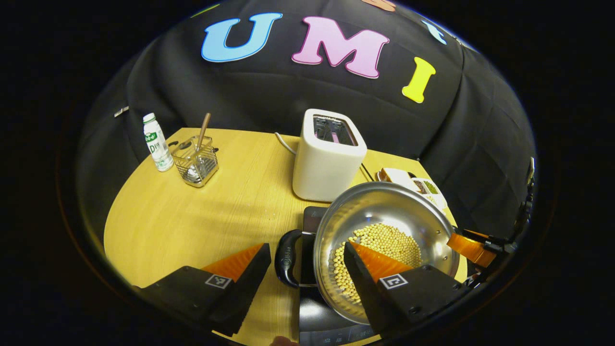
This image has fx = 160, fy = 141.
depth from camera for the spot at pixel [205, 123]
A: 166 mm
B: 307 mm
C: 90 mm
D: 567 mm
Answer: B
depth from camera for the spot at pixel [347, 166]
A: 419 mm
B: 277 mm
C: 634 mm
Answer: B
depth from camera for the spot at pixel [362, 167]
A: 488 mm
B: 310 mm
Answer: A
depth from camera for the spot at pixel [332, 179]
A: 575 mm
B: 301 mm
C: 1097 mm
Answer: B
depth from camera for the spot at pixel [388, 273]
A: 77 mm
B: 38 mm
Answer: A
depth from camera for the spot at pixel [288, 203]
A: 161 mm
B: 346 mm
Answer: B
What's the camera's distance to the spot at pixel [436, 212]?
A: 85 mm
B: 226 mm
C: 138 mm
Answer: B
